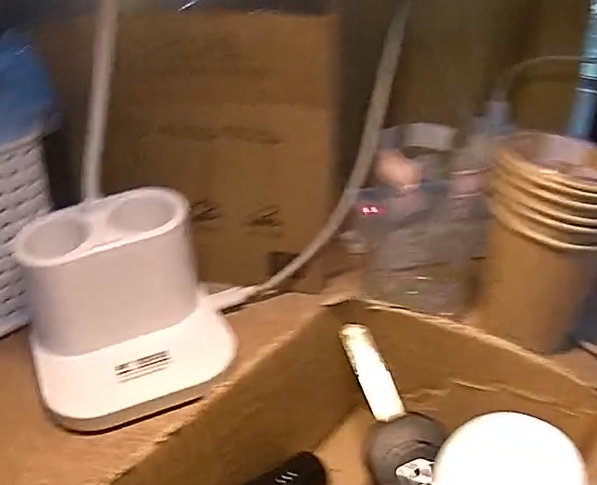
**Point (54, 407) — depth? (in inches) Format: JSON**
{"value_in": 9.8}

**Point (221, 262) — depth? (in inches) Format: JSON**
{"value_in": 13.6}

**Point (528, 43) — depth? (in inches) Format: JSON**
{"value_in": 14.8}

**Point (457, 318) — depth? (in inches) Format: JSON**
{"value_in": 12.9}

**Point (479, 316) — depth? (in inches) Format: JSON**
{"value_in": 12.9}

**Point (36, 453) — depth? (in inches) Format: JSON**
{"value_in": 9.4}

